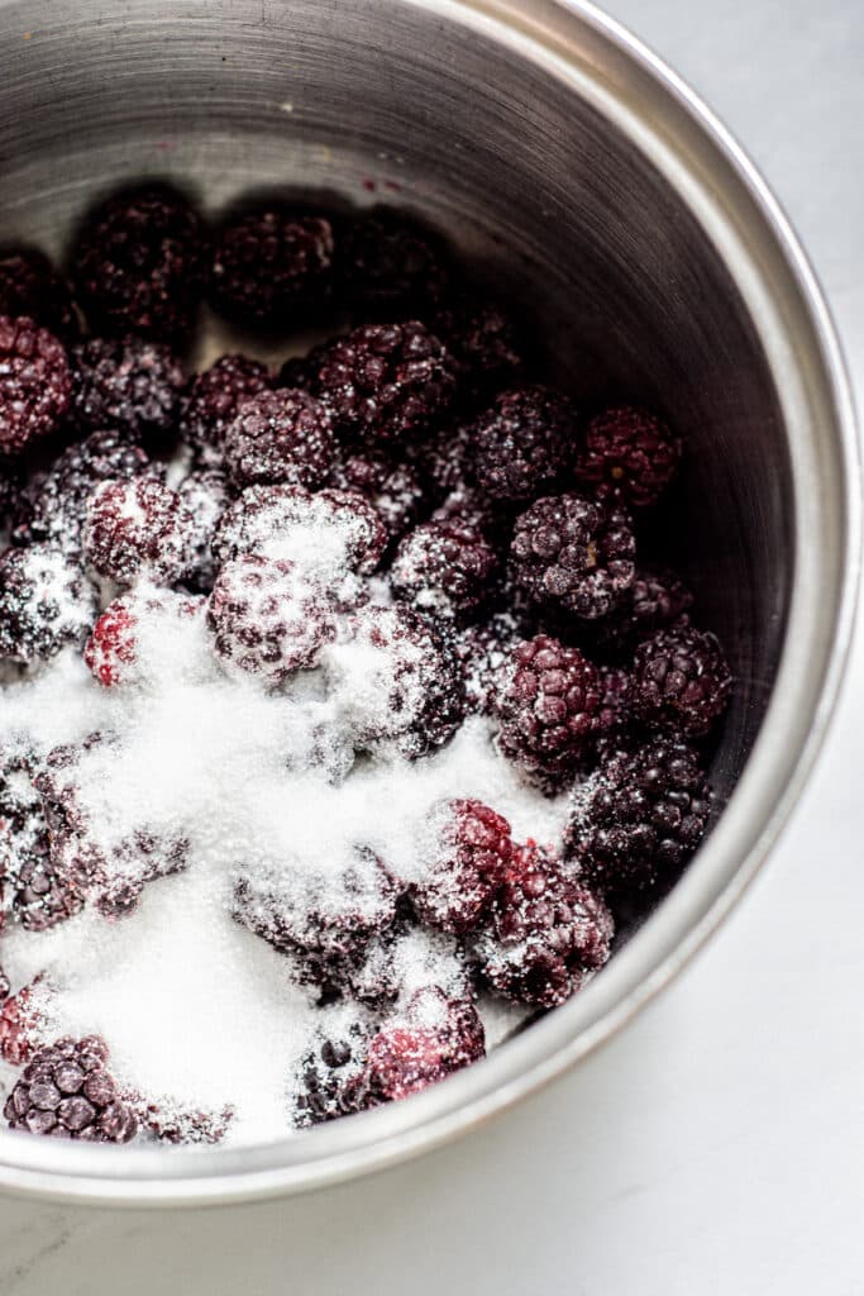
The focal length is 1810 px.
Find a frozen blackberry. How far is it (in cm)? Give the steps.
Position in the image: (543, 930)
Opposite edges: (534, 1004), (552, 851)
Span in the image = √((552 − 534)² + (1004 − 851)²) = 154 px
Actual span ≈ 2.4 cm
Depth = focal length × actual span / span in the image = 1810 × 2.4 / 154 = 28.2 cm
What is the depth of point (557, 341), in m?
0.319
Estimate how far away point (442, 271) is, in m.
0.319
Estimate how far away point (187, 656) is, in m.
0.294
